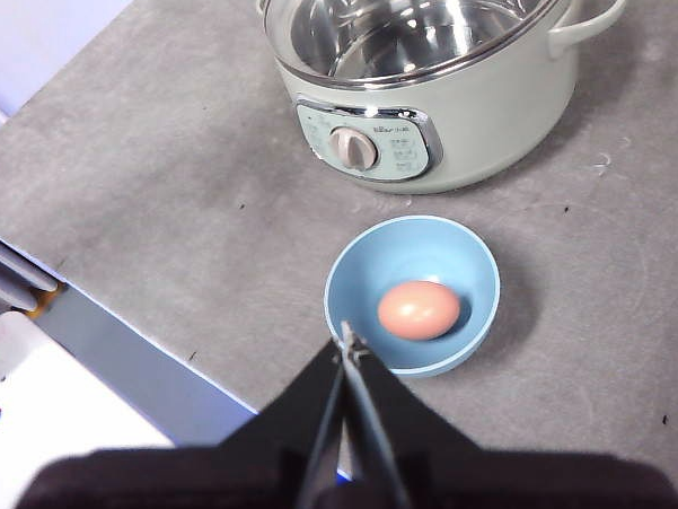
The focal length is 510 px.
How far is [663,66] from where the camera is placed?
1.447ft

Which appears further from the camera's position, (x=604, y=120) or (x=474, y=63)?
(x=604, y=120)

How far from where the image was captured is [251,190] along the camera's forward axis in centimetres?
52.5

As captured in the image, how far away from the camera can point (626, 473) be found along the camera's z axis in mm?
55

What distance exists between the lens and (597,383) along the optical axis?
1.078 feet

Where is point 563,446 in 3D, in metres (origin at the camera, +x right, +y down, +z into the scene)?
(0.139, 0.119, 0.316)

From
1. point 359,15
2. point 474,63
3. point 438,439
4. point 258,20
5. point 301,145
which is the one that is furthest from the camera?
point 258,20

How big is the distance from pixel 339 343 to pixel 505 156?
0.318 m

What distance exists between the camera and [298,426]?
0.086m

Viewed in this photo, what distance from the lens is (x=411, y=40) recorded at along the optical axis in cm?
49.6

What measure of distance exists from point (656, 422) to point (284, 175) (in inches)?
14.75

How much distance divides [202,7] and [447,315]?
649 mm

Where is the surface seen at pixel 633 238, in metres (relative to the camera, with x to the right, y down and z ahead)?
(0.215, -0.012, 0.371)

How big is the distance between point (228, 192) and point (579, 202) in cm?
33.4

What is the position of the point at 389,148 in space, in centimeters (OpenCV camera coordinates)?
(3.7, -7.8, 37.4)

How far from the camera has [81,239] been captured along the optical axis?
0.565 meters

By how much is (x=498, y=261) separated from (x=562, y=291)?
5.2 cm

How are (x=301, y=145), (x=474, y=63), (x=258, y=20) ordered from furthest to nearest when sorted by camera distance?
(x=258, y=20)
(x=301, y=145)
(x=474, y=63)

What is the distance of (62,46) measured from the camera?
4.590ft

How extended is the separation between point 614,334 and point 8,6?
152.3cm

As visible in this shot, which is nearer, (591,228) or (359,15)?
(591,228)

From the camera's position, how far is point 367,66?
1.614ft

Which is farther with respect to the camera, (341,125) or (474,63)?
(341,125)
